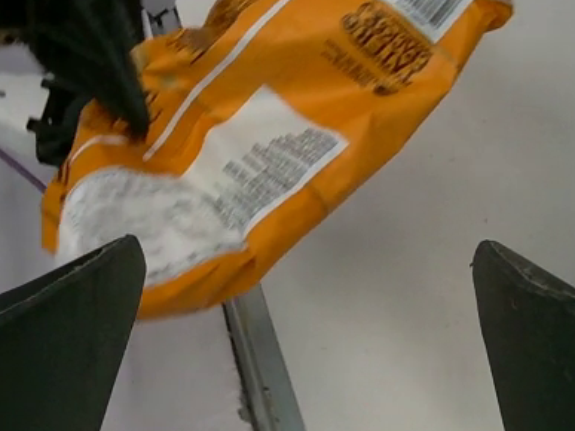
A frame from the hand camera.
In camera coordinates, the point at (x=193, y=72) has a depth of 28.9 cm.
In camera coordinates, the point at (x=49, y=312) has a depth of 10.4 cm.
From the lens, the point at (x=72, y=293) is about 11.2 cm away.
